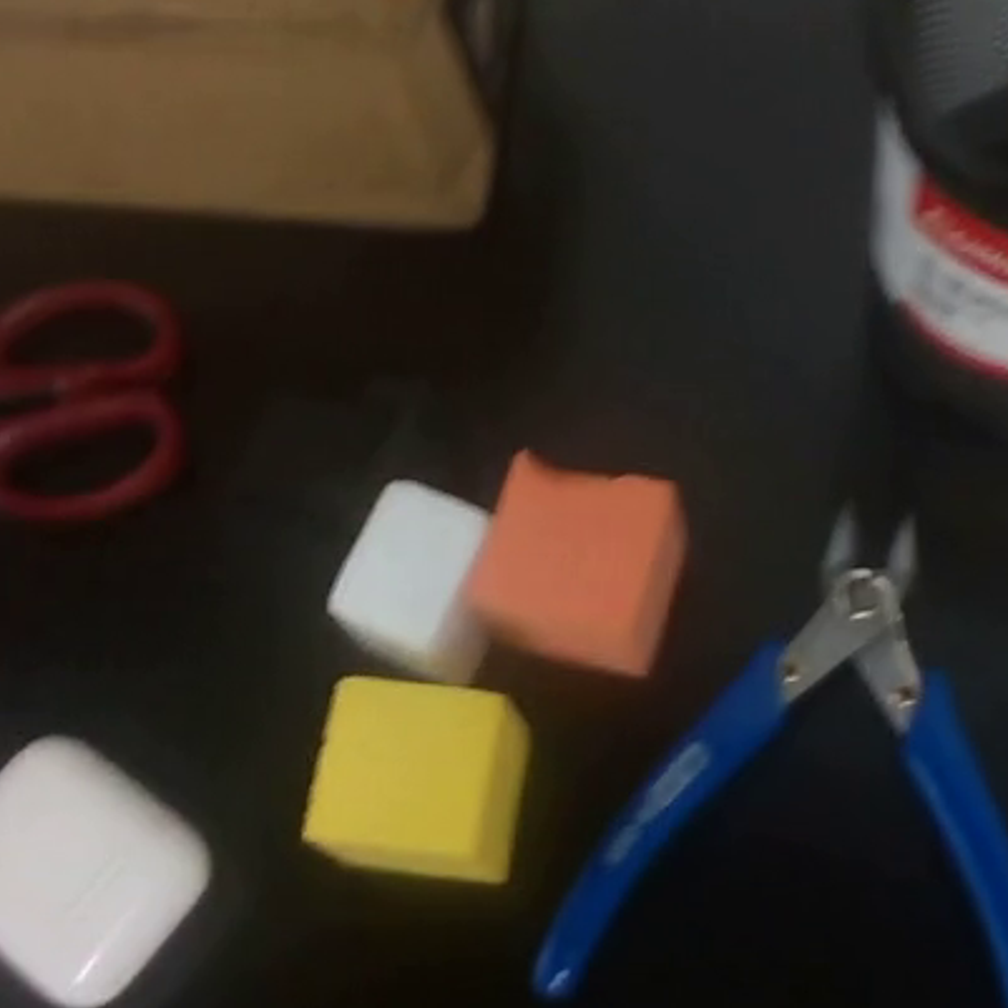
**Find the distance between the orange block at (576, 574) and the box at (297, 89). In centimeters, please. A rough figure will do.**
13 centimetres

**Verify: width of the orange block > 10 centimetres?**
No

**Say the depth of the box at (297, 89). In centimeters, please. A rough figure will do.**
34 centimetres

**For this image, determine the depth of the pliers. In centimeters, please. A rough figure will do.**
33 centimetres

